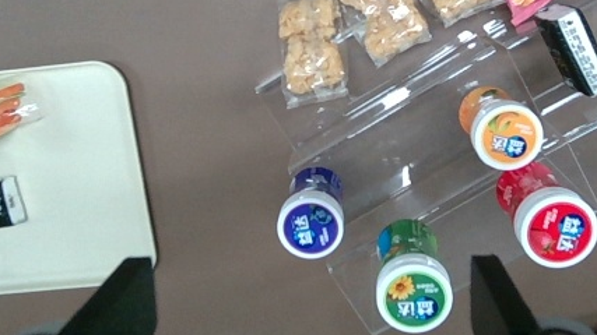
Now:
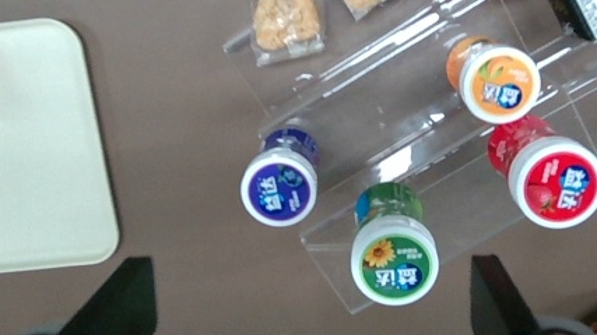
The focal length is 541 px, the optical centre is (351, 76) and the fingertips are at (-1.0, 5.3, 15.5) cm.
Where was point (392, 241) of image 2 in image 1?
[412, 277]
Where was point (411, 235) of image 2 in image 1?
[429, 272]
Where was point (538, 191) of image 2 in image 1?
[540, 236]
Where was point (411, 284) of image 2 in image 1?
[429, 314]
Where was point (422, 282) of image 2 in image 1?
[438, 313]
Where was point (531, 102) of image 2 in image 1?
[535, 152]
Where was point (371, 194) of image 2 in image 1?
[392, 231]
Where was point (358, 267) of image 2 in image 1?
[382, 299]
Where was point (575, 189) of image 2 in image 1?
[572, 234]
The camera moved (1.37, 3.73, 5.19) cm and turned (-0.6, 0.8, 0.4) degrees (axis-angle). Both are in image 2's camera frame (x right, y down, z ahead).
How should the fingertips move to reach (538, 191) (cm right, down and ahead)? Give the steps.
Match in image 1: (540, 236)
Lens distortion: small
Corrected for the turn = (540, 236) rotated by (0.6, -0.8, -0.4) degrees = (532, 228)
Parallax in y = 228 - 191 = 37 px
Pixels from centre = 228 - 76 = 152 px
Depth = (focal length · move down - pixels from centre · move ahead) / parallax = (541 · 3.73 - 152 · 5.19) / 37 = (2017.93 - 788.88) / 37 = 1229.05 / 37 = 33.2 cm
Right of the camera ≈ 11.6 cm
Down from the camera ≈ 7.2 cm
Offset = (right, down, depth) - fingertips = (11.6, 7.2, 33.2) - (-1.0, 5.3, 15.5) = (12.6, 1.9, 17.7) cm
Between the fingers? no
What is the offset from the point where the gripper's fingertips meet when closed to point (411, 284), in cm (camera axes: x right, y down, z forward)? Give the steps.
Match in image 1: (429, 314)
Lens distortion: small, but the point shifts too little to triangulate reliably
Depth ≈ 34.0 cm
Right of the camera = (x - centre x) · depth / focal length = (411 - 351) · 34.0 / 541 = 3.8 cm
Down from the camera = (y - centre y) · depth / focal length = (284 - 76) · 34.0 / 541 = 13.1 cm
Offset = (right, down, depth) - fingertips = (3.8, 13.1, 34.0) - (-1.0, 5.3, 15.5) = (4.8, 7.8, 18.5) cm
Between the fingers? no
